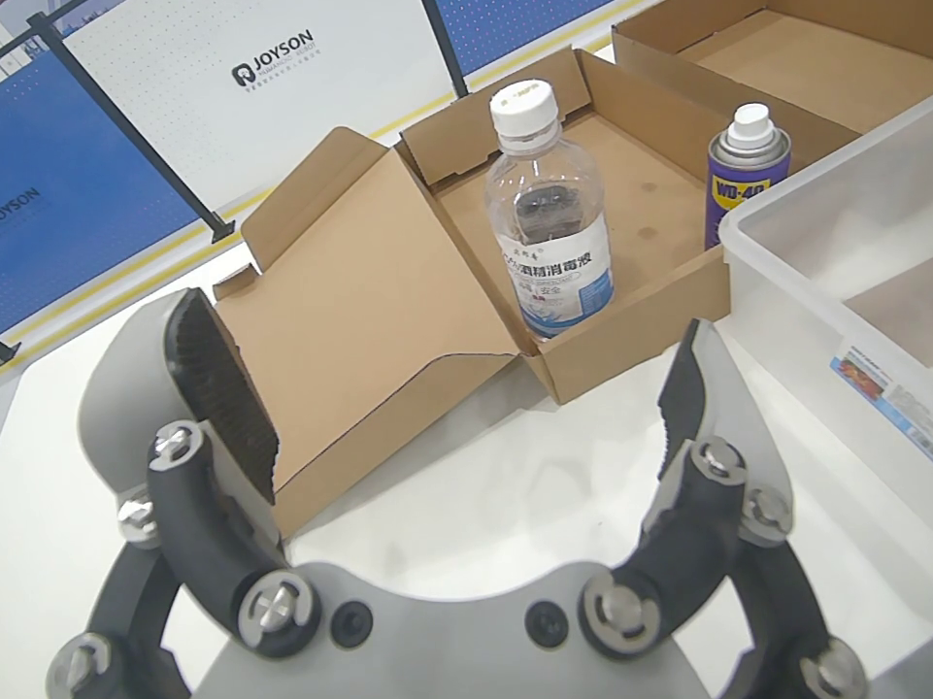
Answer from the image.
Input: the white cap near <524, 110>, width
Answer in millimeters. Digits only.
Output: 31
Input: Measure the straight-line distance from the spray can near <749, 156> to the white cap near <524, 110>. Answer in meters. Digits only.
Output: 0.145
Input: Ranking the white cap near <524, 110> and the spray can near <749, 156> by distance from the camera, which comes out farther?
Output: spray can
